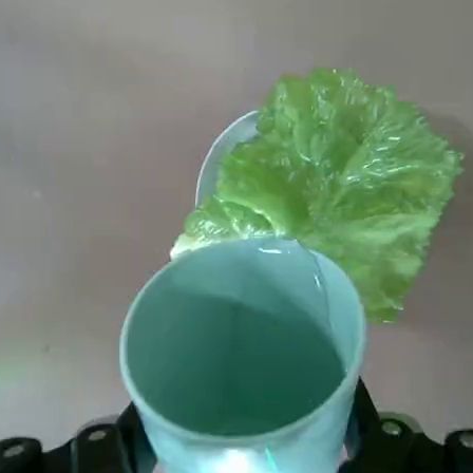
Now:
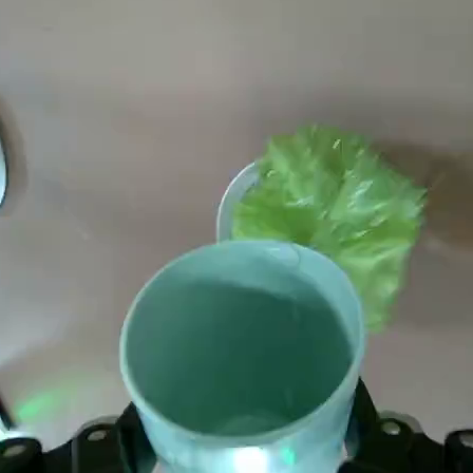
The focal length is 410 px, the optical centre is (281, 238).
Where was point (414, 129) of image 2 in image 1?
[443, 96]
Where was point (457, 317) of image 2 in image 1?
[465, 321]
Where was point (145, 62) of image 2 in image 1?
out of view
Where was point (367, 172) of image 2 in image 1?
[395, 125]
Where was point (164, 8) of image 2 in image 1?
out of view
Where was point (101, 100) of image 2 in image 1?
[76, 37]
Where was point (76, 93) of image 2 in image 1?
[47, 26]
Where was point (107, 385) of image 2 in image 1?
[41, 370]
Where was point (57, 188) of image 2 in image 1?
[11, 136]
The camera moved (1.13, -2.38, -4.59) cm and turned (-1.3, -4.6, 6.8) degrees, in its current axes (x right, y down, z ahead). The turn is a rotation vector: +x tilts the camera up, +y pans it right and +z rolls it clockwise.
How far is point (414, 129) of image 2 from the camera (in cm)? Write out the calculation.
In image 1: (443, 96)
Lens distortion: small
With the camera's turn undone = (443, 96) rotated by (1.3, 4.6, -6.8) degrees = (464, 59)
Shift in y = 59 - 129 = -70 px
Pixels from centre = 59 - 238 = -179 px
Depth = (focal length * move down - pixels from centre * move ahead) / shift = (410 * (-2.38) - (-179) * (-4.59)) / (-70) = (-975.8 - 821.61) / (-70) = -1797.41 / (-70) = 25.7 cm
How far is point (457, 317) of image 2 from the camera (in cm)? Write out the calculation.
In image 1: (465, 321)
Lens distortion: small
With the camera's turn undone = (465, 321) rotated by (1.3, 4.6, -6.8) degrees = (514, 289)
Shift in x = 514 - 457 = 57 px
Pixels from centre = 514 - 281 = 233 px
Depth = (focal length * move right - pixels from centre * move ahead) / shift = (410 * 1.13 - 233 * (-4.59)) / 57 = (463.3 - (-1069.47)) / 57 = 1532.77 / 57 = 26.9 cm
